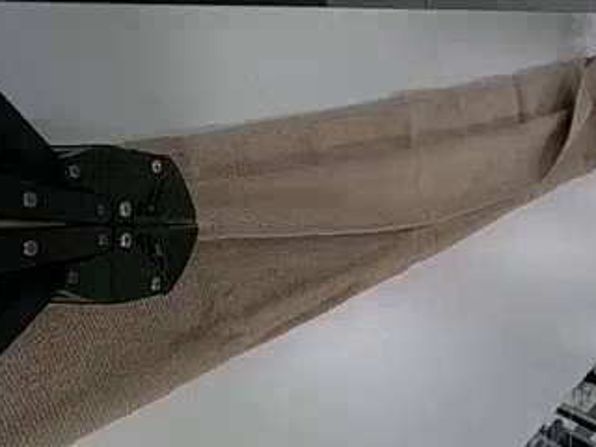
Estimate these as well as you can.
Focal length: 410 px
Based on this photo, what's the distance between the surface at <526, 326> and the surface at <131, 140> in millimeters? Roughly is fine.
approx. 528 mm

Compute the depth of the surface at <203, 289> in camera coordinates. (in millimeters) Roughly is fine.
approx. 259 mm

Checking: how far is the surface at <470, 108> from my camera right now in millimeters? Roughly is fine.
approx. 382 mm

